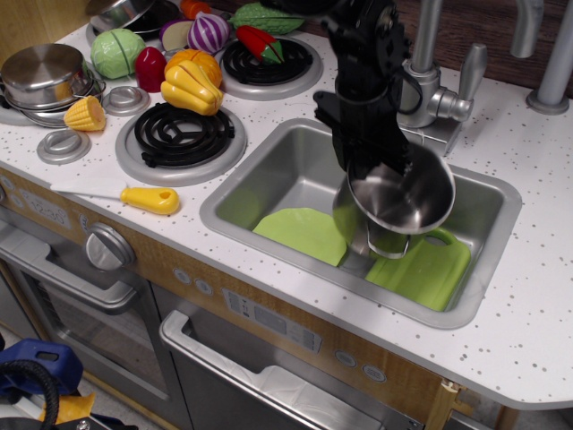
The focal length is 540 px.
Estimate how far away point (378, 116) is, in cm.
43.3
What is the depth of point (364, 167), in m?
0.471
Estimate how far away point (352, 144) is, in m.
0.487
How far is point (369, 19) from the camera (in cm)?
32.4
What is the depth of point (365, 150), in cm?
45.2
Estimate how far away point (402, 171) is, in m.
0.449
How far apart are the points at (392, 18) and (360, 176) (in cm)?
17.0
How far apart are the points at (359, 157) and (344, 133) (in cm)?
2.4
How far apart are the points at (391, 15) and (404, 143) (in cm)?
11.4
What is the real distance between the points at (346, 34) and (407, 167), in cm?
14.8
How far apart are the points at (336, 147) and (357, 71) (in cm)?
10.7
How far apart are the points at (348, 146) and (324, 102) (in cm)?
4.7
